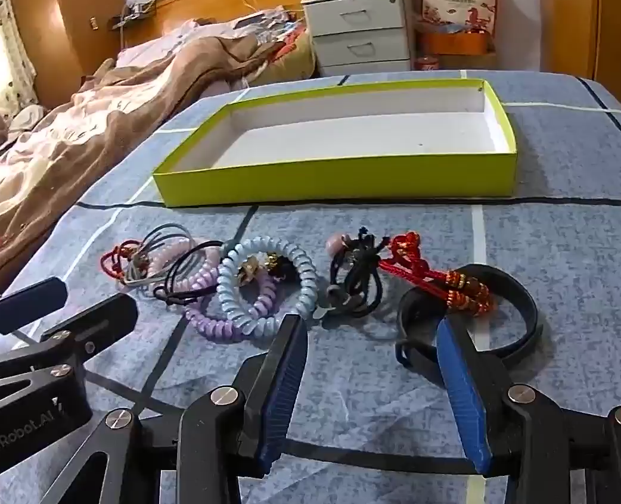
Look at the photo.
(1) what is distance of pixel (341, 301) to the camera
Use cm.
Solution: 17.5 cm
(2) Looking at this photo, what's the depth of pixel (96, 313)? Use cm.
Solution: 13.8 cm
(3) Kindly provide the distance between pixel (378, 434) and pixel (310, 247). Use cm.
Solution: 12.1 cm
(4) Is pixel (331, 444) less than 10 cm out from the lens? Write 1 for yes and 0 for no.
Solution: 0
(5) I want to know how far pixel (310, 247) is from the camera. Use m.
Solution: 0.223 m
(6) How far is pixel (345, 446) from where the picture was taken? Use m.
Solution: 0.130 m
